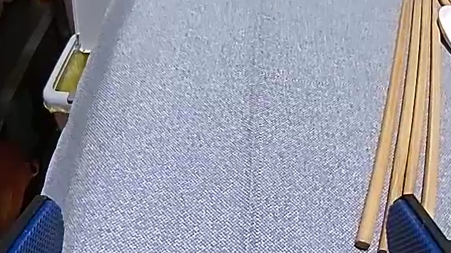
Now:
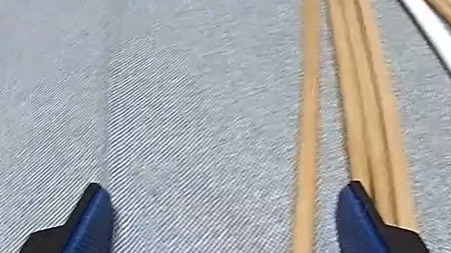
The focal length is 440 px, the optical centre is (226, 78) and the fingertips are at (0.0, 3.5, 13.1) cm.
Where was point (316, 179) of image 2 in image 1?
[382, 171]
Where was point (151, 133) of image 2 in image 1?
[281, 119]
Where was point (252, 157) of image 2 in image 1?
[343, 149]
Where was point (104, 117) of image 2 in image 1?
[250, 101]
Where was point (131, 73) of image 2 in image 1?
[269, 76]
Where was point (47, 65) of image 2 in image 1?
[206, 56]
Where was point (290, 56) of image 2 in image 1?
[377, 90]
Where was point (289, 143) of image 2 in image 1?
[367, 146]
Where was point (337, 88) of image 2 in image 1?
[406, 119]
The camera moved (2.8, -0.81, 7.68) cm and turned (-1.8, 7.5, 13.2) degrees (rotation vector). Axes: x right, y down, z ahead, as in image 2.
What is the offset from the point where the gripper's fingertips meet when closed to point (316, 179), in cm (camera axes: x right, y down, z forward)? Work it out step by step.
Match in image 1: (382, 171)
Lens distortion: significant, but it mostly cancels in the depth
Corrected for the turn = (382, 171) rotated by (1.8, -7.5, -13.2) degrees = (334, 124)
Shift in y = 124 - 179 = -55 px
Pixels from centre = 124 - 78 = 46 px
Depth = (focal length × move down - pixels from centre × move ahead) / shift = (440 × (-0.81) - 46 × 7.68) / (-55) = (-356.4 - 353.28) / (-55) = -709.68 / (-55) = 12.9 cm
Right of the camera ≈ 2.7 cm
Down from the camera ≈ 3.1 cm
From the fingertips = (right, down, depth) - fingertips = (2.7, 3.1, 12.9) - (0.0, 3.5, 13.1) = (2.7, -0.4, -0.2) cm
Is that point where the fingertips would close? maybe
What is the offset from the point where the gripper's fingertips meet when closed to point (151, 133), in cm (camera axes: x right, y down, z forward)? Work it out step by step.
Match in image 1: (281, 119)
Lens distortion: small
Corrected for the turn = (281, 119) rotated by (1.8, -7.5, -13.2) degrees = (230, 98)
Shift in x = 230 - 151 = 79 px
Pixels from centre = 230 - 226 = 4 px
Depth = (focal length × move right - pixels from centre × move ahead) / shift = (440 × 2.8 - 4 × 7.68) / 79 = (1232 - 30.72) / 79 = 1201.28 / 79 = 15.2 cm
Right of the camera = (x - centre x) × depth / focal length = (151 - 226) × 15.2 / 440 = -2.6 cm
Down from the camera = (y - centre y) × depth / focal length = (133 - 78) × 15.2 / 440 = 1.9 cm
From the fingertips = (right, down, depth) - fingertips = (-2.6, 1.9, 15.2) - (0.0, 3.5, 13.1) = (-2.6, -1.6, 2.1) cm
Is that point where the fingertips would close? no
